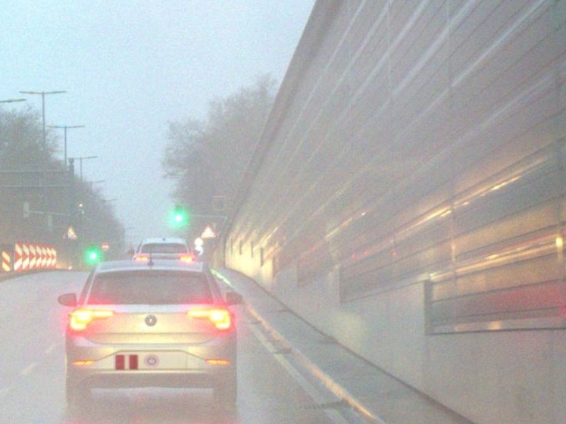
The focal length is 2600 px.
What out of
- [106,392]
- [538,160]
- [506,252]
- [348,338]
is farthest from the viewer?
[348,338]

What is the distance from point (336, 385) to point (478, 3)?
28.1ft

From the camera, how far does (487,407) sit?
69.0 ft

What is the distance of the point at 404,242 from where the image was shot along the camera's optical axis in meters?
29.9

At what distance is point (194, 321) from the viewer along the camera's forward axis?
24.7m

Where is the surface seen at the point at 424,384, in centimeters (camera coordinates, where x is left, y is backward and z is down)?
(-145, -2658, 175)

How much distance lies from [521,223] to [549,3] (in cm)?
184

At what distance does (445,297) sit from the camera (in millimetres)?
24322

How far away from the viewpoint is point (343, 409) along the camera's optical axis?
2502cm

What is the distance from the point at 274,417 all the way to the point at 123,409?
4.70 ft

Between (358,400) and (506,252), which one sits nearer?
(506,252)

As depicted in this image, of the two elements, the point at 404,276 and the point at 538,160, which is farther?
the point at 404,276

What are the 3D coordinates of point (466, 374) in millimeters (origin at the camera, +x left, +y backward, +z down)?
(-1588, -22530, 1399)

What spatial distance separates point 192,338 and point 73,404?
1297mm

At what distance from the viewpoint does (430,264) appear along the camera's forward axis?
26.0m

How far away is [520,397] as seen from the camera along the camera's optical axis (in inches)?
727

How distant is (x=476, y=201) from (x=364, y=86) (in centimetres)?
1470

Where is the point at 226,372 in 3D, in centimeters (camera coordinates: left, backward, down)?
(54, -2477, 152)

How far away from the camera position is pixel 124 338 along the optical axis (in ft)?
80.9

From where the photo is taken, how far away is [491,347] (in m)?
20.3

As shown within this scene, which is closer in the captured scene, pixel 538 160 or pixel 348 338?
pixel 538 160

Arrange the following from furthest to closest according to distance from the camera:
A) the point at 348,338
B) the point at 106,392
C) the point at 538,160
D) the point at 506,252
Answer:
the point at 348,338 > the point at 106,392 > the point at 506,252 > the point at 538,160

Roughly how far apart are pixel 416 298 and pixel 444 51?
358cm
